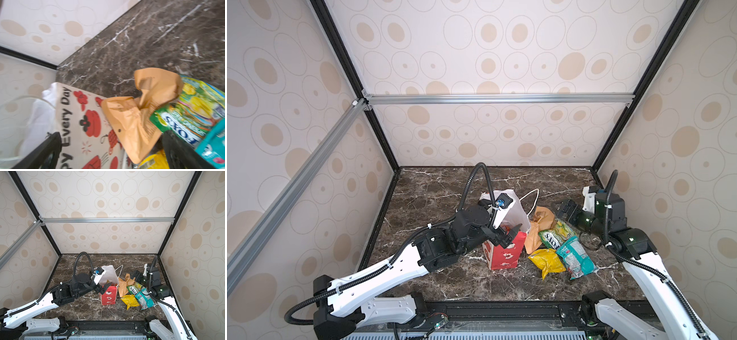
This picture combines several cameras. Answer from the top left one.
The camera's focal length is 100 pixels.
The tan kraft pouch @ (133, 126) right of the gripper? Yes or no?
yes
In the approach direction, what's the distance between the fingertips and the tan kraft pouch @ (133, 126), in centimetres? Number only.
11.8
